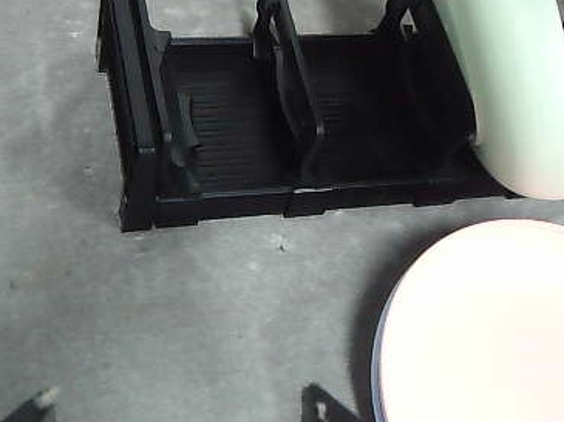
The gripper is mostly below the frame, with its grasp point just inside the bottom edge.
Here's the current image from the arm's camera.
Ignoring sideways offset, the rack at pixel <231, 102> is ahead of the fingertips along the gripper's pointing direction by 0.312 m.
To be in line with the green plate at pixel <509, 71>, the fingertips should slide 0.130 m to the right.
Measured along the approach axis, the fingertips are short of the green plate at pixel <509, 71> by 0.182 m.
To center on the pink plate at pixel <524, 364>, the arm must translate right.
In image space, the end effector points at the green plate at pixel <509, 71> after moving up.
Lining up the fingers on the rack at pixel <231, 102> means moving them 0.029 m to the right and 0.003 m up.
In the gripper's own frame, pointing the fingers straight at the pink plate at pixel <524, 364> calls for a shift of 0.181 m to the right and 0.120 m down.
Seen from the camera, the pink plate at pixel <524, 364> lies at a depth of 0.374 m.
